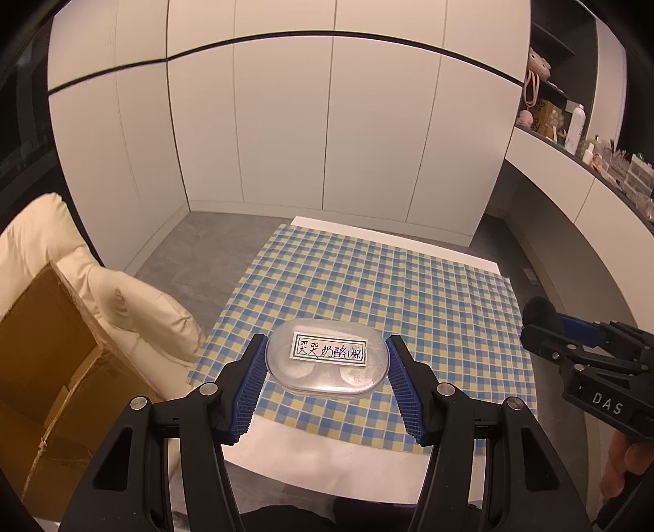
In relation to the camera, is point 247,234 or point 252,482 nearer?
point 252,482

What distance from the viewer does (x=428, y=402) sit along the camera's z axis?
0.224 ft

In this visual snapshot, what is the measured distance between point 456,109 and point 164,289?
160.0cm

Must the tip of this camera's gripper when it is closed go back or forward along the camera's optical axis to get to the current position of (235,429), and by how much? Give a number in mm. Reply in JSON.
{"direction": "back", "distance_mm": 68}

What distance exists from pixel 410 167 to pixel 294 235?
33.55 inches

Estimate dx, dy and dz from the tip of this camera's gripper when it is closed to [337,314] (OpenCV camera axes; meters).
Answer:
(0.020, 0.028, 0.293)

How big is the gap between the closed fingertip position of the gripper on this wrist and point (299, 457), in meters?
0.234

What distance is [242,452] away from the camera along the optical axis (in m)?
0.254

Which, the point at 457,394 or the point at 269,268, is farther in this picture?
the point at 269,268

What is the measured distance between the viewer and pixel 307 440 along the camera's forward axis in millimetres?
275

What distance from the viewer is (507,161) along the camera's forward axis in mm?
905

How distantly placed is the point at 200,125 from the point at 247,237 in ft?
2.308

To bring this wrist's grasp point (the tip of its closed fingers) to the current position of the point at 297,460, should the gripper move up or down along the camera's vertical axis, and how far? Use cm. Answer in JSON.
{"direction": "down", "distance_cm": 19.7}

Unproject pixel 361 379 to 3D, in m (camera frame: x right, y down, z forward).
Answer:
(0.016, 0.045, 0.103)

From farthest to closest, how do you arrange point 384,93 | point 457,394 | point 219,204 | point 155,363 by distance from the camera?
point 219,204
point 384,93
point 155,363
point 457,394

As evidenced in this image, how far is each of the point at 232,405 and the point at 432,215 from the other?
1.405m

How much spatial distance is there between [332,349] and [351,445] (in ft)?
0.823

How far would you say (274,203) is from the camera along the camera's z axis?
1.381 m

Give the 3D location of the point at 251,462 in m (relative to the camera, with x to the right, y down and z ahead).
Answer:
(-0.094, 0.236, 0.246)

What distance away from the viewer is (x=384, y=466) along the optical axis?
0.250m

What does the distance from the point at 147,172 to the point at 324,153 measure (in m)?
0.948

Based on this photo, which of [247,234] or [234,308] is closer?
[234,308]

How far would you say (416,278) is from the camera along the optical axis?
19.48 inches

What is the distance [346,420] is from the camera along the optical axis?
297 millimetres

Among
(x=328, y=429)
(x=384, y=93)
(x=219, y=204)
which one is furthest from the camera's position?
(x=219, y=204)

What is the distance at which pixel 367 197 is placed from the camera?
4.168 feet

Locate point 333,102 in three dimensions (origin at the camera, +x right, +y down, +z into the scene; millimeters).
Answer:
(36, -790, 937)
